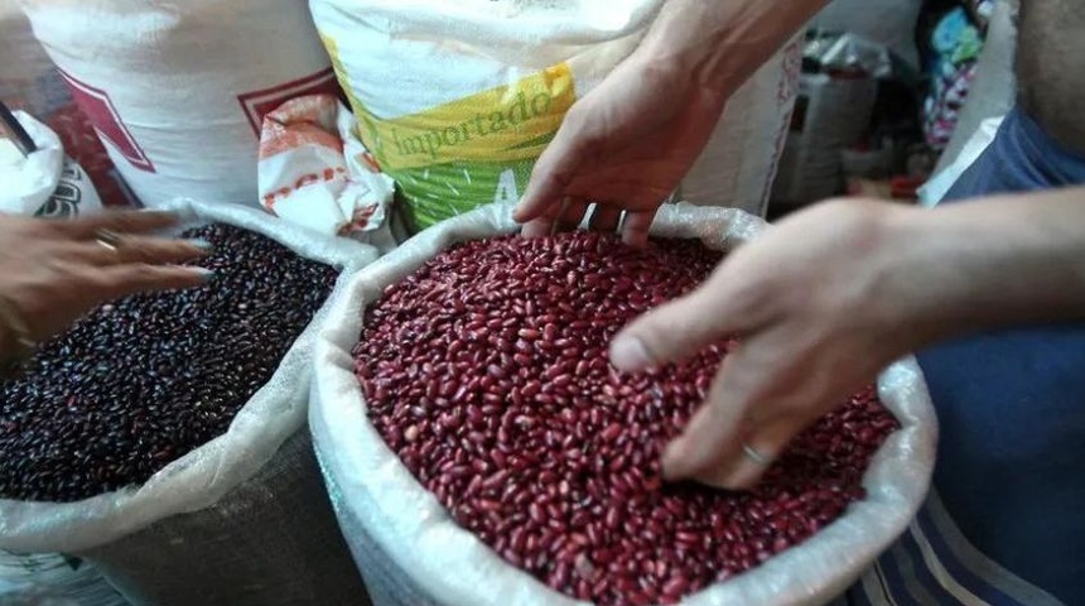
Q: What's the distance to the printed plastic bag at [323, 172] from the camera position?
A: Depth: 128.4 cm.
